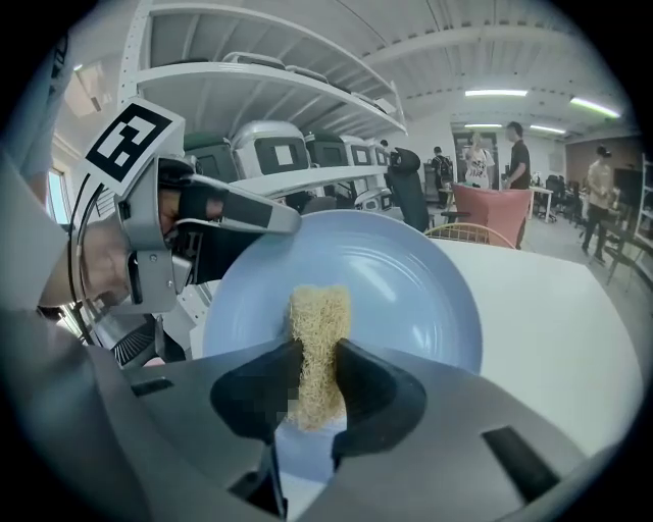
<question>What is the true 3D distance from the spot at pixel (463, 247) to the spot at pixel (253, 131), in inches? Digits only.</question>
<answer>30</answer>
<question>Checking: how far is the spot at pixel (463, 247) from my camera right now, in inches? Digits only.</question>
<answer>12</answer>
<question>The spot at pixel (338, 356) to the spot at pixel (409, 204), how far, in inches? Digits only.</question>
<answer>42</answer>
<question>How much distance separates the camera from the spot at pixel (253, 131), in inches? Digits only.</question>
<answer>17</answer>
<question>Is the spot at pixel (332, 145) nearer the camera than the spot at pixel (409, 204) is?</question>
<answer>Yes</answer>
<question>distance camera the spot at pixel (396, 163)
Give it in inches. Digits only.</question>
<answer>35</answer>
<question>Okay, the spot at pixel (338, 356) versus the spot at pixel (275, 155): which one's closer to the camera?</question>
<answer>spot at pixel (338, 356)</answer>
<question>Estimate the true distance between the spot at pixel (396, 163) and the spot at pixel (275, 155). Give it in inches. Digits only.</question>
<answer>32</answer>
